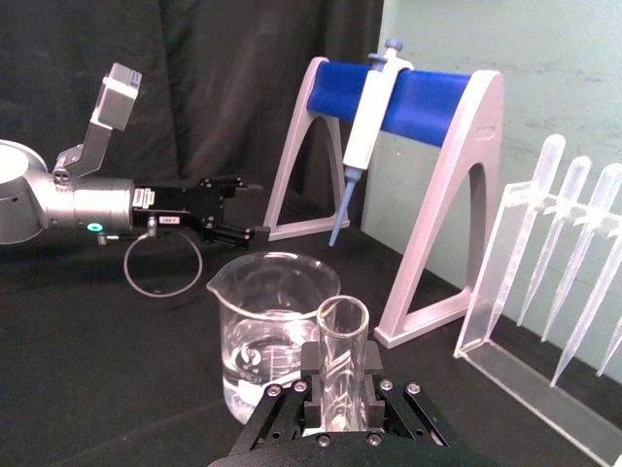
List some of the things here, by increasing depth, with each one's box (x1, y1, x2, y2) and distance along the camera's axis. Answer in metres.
1. white pipette: [541, 163, 622, 341], 0.274 m
2. white pipette: [516, 156, 591, 326], 0.288 m
3. white pipette: [551, 230, 622, 386], 0.289 m
4. white pipette: [487, 134, 566, 338], 0.308 m
5. blue pipette stand: [263, 57, 504, 348], 0.338 m
6. glass beaker: [207, 252, 340, 423], 0.339 m
7. white pipette: [328, 39, 414, 247], 0.399 m
8. clear acrylic rack: [454, 135, 622, 467], 0.701 m

